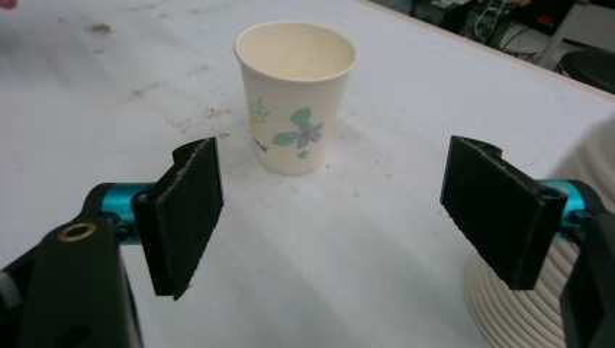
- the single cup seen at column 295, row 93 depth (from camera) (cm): 17
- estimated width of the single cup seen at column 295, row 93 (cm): 6
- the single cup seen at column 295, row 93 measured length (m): 0.09
